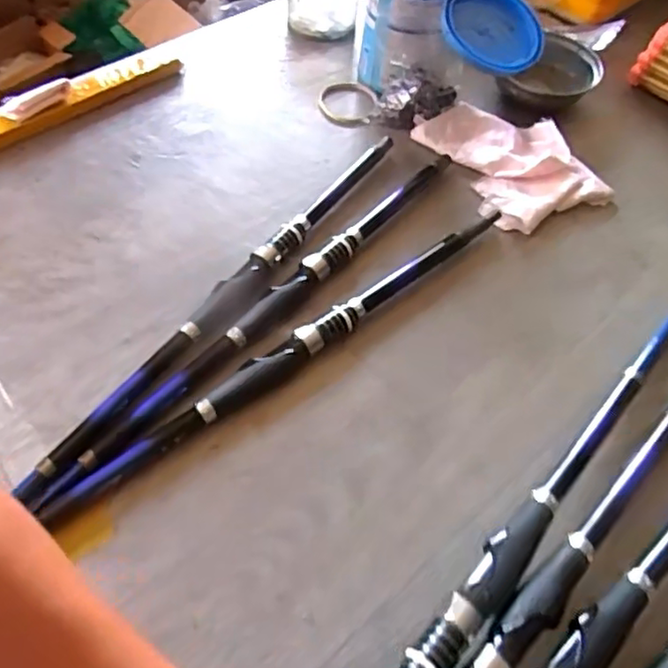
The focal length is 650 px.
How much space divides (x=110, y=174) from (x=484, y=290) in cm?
45.2

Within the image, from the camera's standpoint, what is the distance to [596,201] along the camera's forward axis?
0.752m

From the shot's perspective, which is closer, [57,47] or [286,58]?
[286,58]

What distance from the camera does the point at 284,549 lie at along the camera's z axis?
1.777ft

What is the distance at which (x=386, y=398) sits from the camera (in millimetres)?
613

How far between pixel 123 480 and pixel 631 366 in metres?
0.457

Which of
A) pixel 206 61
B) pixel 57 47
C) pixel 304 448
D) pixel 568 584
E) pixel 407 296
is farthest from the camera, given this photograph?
pixel 57 47

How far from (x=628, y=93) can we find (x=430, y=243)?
426 millimetres

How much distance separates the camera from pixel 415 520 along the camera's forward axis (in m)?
0.561

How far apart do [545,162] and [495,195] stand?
7.4cm

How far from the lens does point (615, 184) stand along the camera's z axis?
782mm

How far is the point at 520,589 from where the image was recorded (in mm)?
502

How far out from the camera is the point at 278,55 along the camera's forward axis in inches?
34.58

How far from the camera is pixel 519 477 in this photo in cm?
57.4

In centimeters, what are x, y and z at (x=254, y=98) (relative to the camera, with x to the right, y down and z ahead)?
(-10.7, -31.6, 82.2)

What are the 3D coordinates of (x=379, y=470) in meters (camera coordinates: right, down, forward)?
(0.038, 0.113, 0.582)

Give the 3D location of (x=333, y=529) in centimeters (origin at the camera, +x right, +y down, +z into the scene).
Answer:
(-0.2, 15.3, 55.4)

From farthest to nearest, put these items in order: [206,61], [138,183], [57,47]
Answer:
[57,47] > [206,61] > [138,183]

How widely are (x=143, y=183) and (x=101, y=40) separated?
4.596ft

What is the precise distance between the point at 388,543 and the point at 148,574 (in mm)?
187

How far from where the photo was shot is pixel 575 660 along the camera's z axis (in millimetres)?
492

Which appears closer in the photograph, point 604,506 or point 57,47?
point 604,506

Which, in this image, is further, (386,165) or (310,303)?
(386,165)
